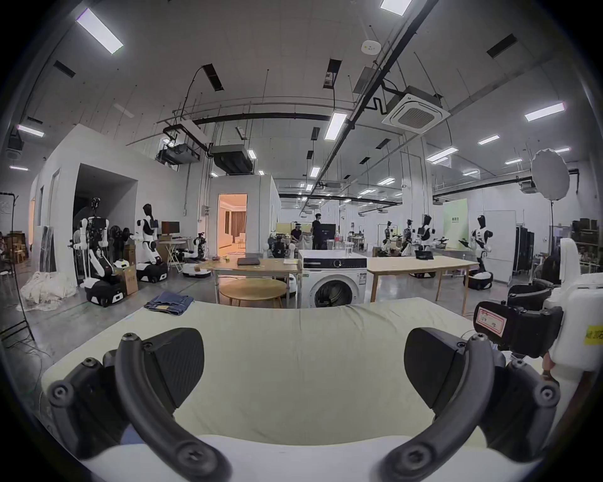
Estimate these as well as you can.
| distance from camera to the point at (340, 93) | 13 feet |
| depth diff the point at (149, 227) - the point at (263, 345) | 7 feet |
| depth at the point at (310, 266) | 5 feet |
| the point at (312, 125)/the point at (273, 366) farther from lens | the point at (312, 125) |
| lens-to-point at (232, 359) distance | 2 feet |
